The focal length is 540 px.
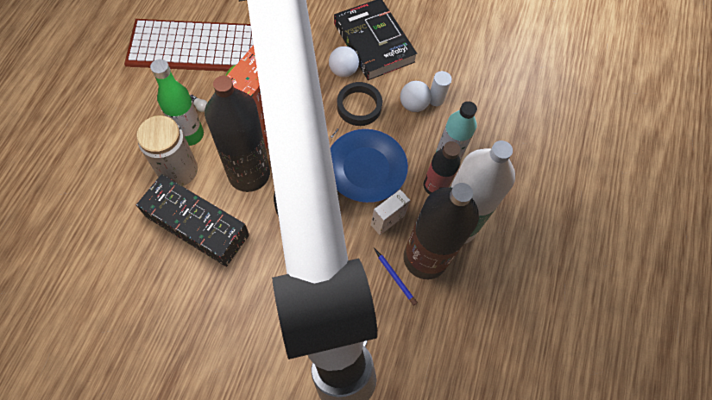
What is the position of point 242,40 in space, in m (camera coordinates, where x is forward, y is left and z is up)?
(1.232, 0.259, 0.367)

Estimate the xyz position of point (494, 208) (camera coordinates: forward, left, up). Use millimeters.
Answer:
(922, -235, -14)

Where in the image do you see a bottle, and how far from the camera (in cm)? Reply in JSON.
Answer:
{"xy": [443, 167], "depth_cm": 100.8}

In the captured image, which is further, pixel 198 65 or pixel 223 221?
pixel 198 65

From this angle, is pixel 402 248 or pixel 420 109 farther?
pixel 420 109

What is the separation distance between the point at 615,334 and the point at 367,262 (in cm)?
48.0

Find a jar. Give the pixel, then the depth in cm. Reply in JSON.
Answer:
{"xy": [166, 149], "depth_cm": 96.1}

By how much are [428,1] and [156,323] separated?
95.8 cm

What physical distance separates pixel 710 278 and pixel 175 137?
1.06m

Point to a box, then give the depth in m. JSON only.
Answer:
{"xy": [193, 220], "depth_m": 0.999}

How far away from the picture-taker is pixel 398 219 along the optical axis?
42.36 inches

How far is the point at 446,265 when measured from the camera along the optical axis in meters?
0.98

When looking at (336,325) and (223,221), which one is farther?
(223,221)

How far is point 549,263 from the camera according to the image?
107.0 cm

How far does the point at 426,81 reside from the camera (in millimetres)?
1229

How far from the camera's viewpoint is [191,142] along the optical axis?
112.3 cm

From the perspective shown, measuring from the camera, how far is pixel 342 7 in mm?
1303

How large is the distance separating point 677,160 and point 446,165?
1.809 feet

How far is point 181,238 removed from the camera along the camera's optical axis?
103.7 cm

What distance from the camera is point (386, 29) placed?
1242mm
